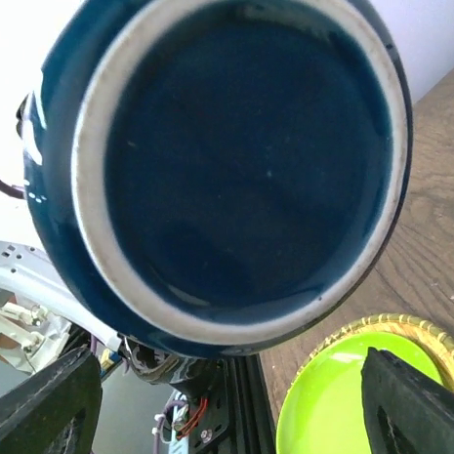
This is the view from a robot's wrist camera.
Q1. With the green plate located at (x=321, y=433) held fixed, is a leftward move what the gripper needs to line up with it? (yes/no)
A1. no

Q2. Considering only down and up in the image, which one backs the gripper off from the dark blue mug located at (x=218, y=144)?
A2. down

Q3. The green plate located at (x=321, y=433) is the goal: which vertical direction on screen gets the dark blue mug located at (x=218, y=144) there?
A3. down

Q4. versus the green plate located at (x=321, y=433), is the dark blue mug located at (x=218, y=144) farther or closer in camera depth?
A4. closer

Q5. Which way must the dark blue mug located at (x=218, y=144) move to reach the green plate located at (x=321, y=433), left or right?
A5. right

